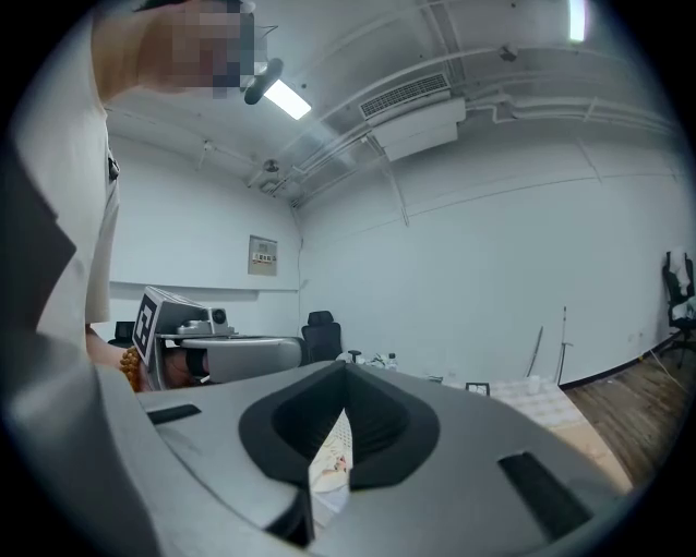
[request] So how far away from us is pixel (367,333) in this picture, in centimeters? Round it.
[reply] 186 centimeters
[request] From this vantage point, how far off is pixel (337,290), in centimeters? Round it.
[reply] 213 centimeters
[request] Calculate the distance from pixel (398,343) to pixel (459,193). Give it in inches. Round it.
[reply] 67 inches
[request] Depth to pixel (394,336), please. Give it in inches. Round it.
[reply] 66 inches
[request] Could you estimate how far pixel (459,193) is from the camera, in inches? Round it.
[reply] 55 inches
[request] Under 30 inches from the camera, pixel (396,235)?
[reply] Nope
